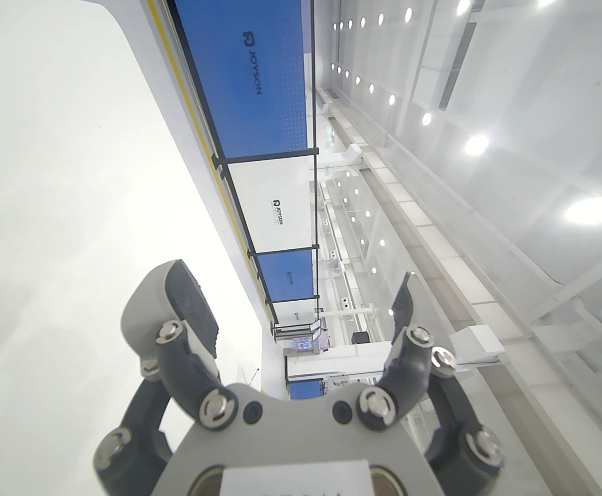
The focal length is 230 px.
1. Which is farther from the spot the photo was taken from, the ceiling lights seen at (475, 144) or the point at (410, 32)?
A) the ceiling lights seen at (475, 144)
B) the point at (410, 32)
B
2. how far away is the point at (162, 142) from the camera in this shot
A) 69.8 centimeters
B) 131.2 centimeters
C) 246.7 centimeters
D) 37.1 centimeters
D
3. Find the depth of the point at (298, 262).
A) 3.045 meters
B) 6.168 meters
A
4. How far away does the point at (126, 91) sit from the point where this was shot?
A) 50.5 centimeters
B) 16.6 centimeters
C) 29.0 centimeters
C
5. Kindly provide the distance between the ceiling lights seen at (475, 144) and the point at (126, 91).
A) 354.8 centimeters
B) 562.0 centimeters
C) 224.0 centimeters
A
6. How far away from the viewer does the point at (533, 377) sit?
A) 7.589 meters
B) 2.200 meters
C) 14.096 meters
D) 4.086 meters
B
